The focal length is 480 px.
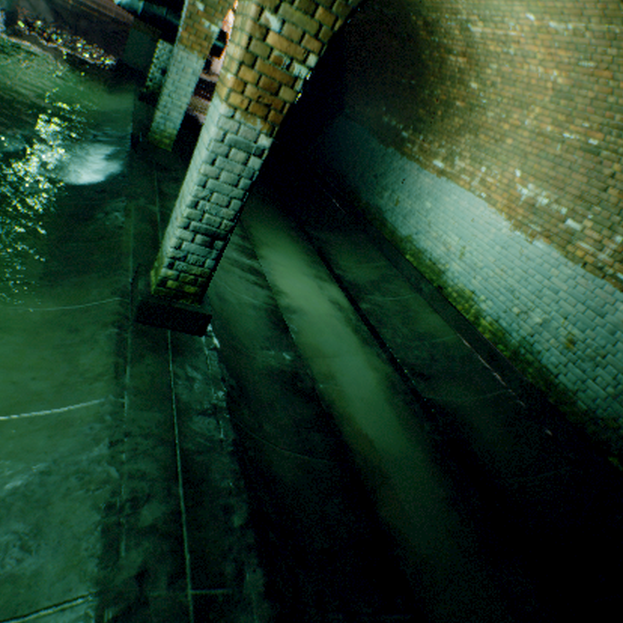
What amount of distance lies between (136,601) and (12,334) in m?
2.34

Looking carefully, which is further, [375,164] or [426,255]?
[375,164]

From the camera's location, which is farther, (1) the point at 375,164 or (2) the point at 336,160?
(2) the point at 336,160

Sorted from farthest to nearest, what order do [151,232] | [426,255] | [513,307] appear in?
[426,255] > [513,307] > [151,232]

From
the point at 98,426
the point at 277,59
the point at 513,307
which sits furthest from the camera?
the point at 513,307

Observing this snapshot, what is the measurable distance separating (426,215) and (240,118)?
20.7ft

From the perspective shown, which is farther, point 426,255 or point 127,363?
point 426,255

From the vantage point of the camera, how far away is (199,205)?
3.69 m

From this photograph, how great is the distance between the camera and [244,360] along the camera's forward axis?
465 cm

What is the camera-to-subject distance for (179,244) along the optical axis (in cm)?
383

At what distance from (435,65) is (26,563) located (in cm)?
965

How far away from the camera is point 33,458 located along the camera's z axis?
2.80m

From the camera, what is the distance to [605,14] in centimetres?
497

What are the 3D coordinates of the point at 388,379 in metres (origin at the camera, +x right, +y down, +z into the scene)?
(1.00, 0.87, 6.27)

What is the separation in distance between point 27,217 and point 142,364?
9.62 feet

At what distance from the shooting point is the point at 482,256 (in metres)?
7.65

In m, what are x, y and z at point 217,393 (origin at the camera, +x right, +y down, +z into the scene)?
(-0.71, 0.61, 3.70)

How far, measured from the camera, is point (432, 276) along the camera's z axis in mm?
8572

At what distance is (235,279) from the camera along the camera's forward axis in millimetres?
6289

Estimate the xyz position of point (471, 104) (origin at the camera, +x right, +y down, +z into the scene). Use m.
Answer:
(2.81, -3.64, 8.24)

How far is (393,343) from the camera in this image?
22.9 feet

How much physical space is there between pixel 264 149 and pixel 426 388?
12.8 ft

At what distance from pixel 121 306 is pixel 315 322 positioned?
3.12m
